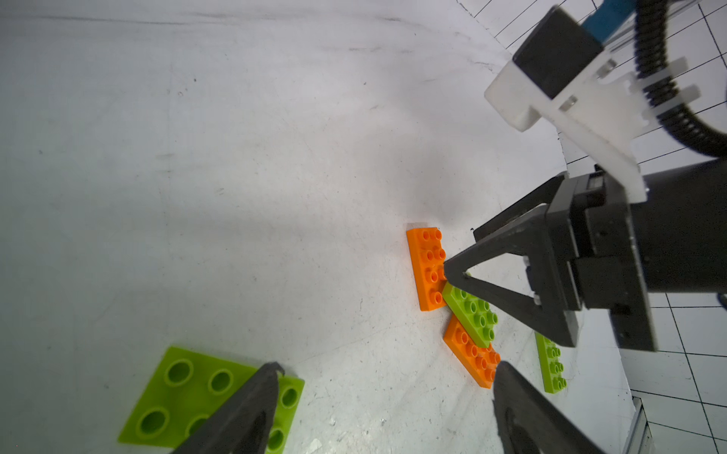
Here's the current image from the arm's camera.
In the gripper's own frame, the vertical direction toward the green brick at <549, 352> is down.
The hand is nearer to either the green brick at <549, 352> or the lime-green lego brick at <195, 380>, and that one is the lime-green lego brick.
